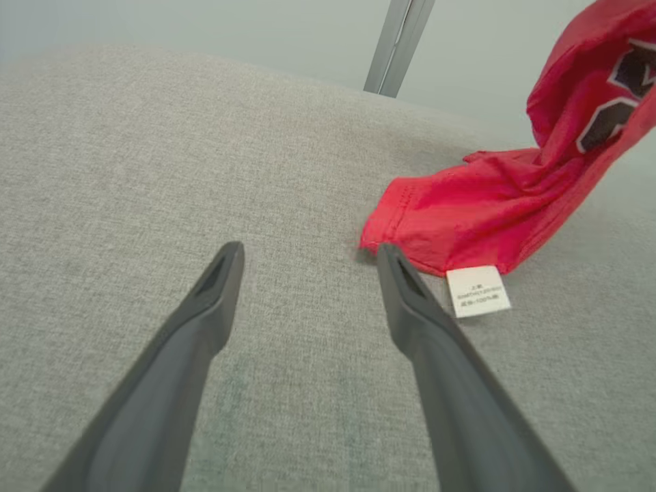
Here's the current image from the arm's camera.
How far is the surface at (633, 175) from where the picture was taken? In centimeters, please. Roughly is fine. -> ~40 centimeters
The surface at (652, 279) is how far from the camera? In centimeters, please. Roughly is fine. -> ~25 centimeters
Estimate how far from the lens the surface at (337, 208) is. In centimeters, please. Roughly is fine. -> ~22 centimeters
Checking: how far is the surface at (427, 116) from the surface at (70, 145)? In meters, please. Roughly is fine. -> ~0.33 meters
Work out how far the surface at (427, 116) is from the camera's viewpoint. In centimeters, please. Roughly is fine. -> ~37 centimeters
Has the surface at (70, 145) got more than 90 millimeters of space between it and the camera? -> yes
